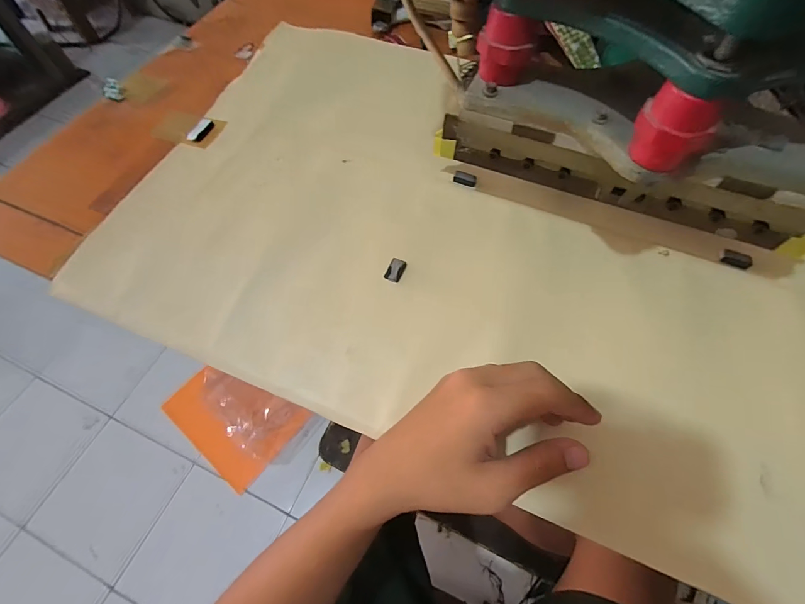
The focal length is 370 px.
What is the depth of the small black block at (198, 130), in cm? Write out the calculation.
Opposite edges: (211, 120), (190, 141)
Actual span ≈ 3.5 cm
Apparent span = √((211 − 190)² + (141 − 120)²) = 30 px
Distance = focal length × actual span / apparent span = 370 × 3.5 / 30 = 43.2 cm
